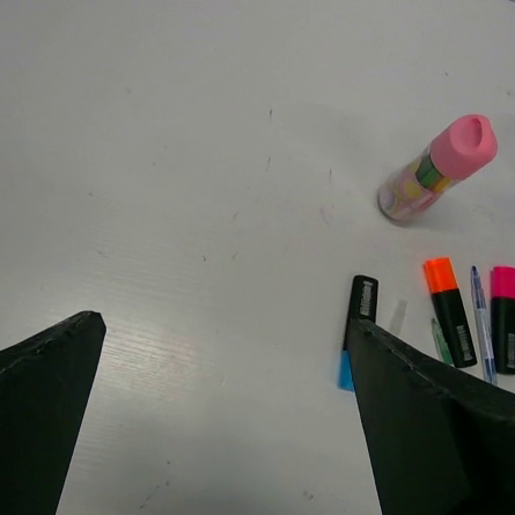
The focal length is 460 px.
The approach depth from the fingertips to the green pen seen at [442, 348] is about 14cm.
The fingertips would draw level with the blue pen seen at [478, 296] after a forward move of 19cm.
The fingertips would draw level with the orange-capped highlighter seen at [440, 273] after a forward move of 19cm.
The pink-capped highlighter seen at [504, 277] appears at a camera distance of 44cm.
